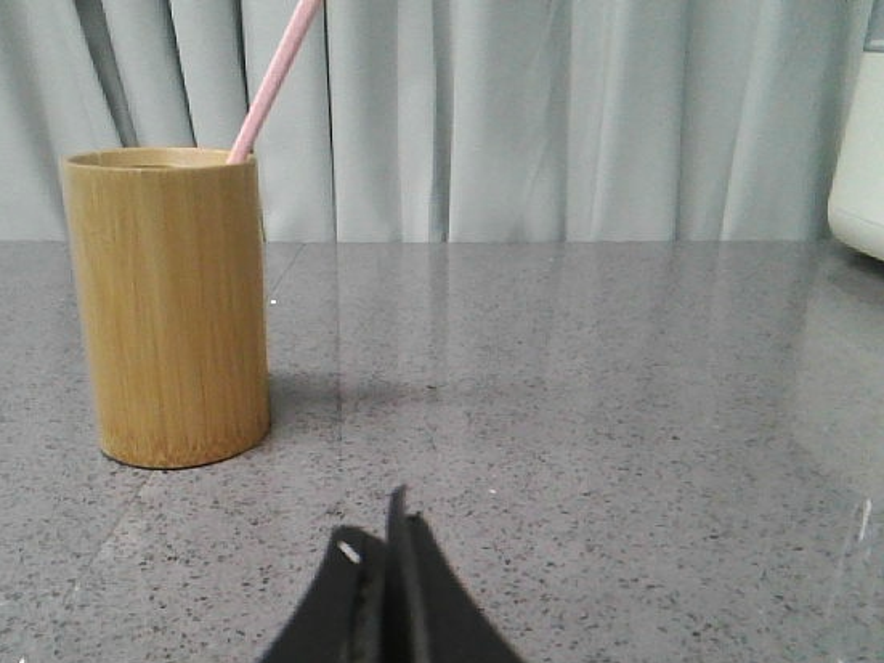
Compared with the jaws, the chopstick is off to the left.
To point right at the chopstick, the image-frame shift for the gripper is up.
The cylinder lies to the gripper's left.
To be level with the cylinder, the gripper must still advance 21.3 cm.
